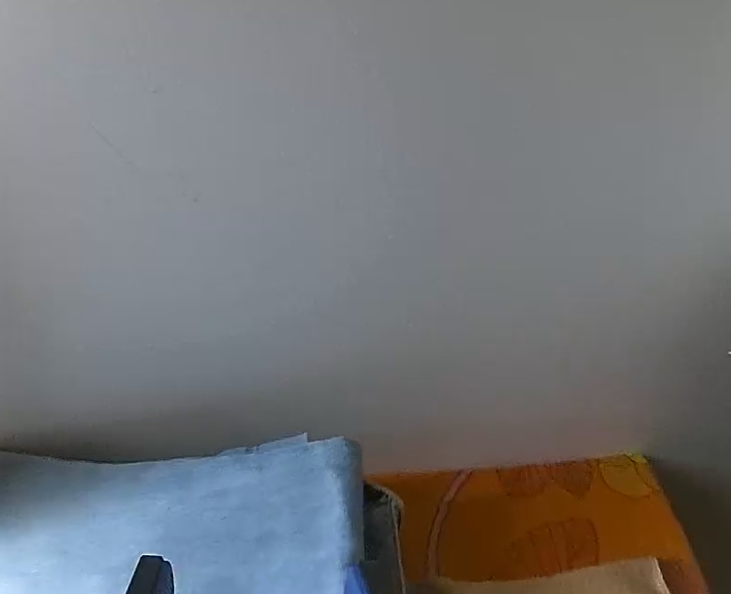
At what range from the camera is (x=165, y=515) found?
0.259 m

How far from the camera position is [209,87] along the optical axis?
0.729 ft

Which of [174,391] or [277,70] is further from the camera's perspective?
[174,391]

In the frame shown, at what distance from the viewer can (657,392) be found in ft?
1.085

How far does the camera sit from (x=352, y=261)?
0.269 m

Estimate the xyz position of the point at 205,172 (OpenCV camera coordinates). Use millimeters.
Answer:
(-68, -57, 240)

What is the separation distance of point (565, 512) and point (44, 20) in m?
0.383

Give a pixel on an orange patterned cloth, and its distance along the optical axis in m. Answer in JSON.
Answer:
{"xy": [532, 522], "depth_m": 0.316}

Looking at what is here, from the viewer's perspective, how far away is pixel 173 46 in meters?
0.211

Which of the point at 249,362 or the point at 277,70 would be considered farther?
the point at 249,362

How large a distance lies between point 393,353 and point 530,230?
0.317 ft

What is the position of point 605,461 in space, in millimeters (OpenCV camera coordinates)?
(171, 104, 360)

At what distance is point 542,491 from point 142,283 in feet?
0.887

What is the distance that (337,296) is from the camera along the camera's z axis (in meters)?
0.277

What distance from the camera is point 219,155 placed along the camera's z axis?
237 mm

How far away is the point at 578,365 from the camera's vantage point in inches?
12.32

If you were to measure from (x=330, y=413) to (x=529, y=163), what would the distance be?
173 millimetres
